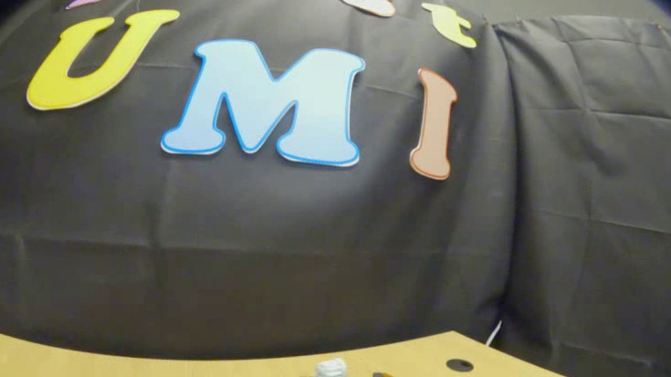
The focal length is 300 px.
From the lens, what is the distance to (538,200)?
0.748m

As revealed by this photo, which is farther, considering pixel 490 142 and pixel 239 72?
pixel 490 142

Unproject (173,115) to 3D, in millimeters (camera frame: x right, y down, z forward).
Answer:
(-298, -171, 478)

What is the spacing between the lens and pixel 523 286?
0.726m

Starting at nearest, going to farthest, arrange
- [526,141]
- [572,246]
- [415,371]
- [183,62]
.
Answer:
[415,371]
[183,62]
[572,246]
[526,141]

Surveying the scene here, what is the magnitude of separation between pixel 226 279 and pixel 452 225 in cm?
57.6

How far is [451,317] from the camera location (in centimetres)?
71.6

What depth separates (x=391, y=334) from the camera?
621 millimetres

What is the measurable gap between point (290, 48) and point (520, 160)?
77.9 cm

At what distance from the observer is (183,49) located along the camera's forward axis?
0.490m

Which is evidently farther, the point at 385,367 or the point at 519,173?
the point at 519,173

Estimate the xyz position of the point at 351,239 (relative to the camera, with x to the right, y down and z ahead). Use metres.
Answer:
(0.032, 0.120, 0.598)

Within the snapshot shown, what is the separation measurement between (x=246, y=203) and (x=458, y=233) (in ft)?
1.832

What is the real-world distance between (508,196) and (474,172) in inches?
7.48

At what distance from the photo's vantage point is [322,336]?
0.546 meters

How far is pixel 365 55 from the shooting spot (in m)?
0.664

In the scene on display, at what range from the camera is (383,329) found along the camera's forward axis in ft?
2.013

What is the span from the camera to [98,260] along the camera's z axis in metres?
0.385

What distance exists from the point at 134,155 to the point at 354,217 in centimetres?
46.2

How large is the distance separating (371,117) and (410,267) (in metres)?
0.409

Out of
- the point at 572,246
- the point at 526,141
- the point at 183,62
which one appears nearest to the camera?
the point at 183,62

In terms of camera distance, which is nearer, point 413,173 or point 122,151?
point 122,151

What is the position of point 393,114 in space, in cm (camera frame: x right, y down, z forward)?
(13.4, -20.4, 66.7)
